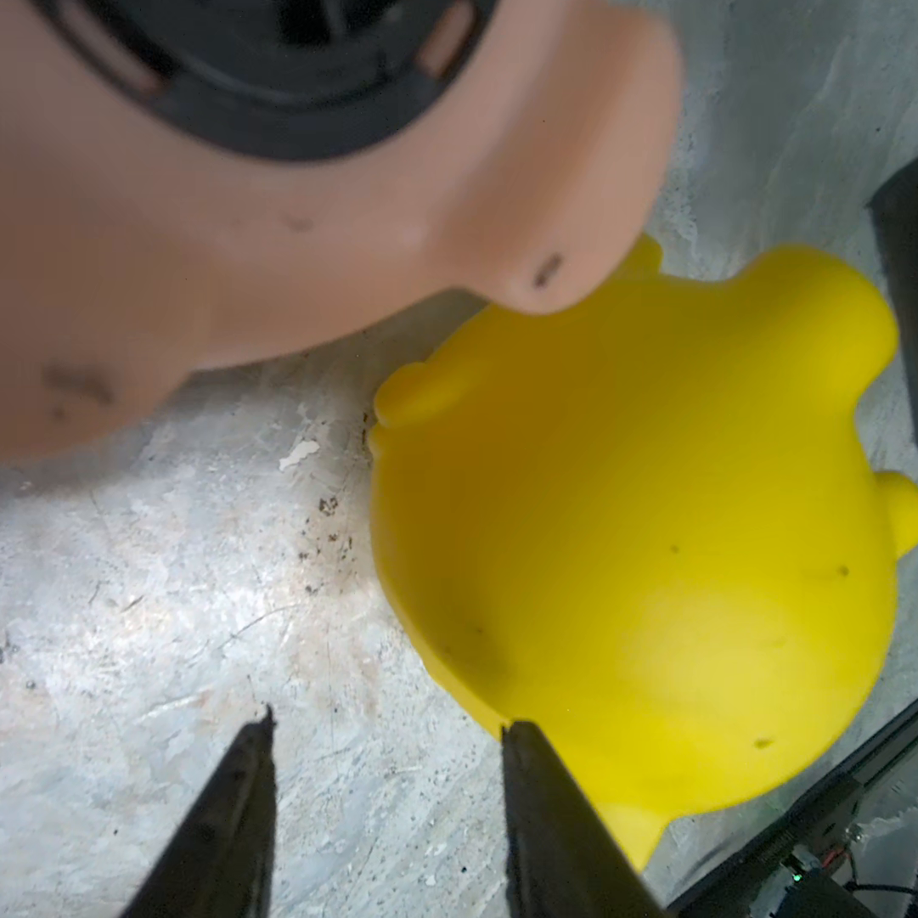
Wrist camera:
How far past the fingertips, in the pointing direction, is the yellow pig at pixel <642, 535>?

about 1.4 centimetres

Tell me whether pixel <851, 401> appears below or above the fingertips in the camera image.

above

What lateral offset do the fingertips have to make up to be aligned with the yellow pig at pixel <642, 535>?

right 4.2 centimetres

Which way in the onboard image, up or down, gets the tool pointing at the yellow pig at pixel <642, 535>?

up

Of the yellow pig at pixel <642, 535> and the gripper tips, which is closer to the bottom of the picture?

the gripper tips

